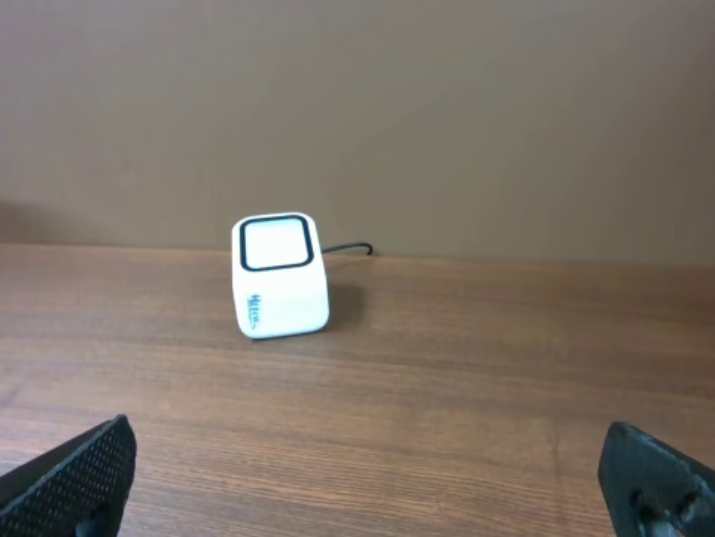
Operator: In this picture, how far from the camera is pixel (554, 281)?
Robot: About 54.3 centimeters.
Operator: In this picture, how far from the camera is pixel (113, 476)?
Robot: About 8.8 centimeters.
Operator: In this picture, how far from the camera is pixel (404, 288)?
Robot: About 54.7 centimeters.
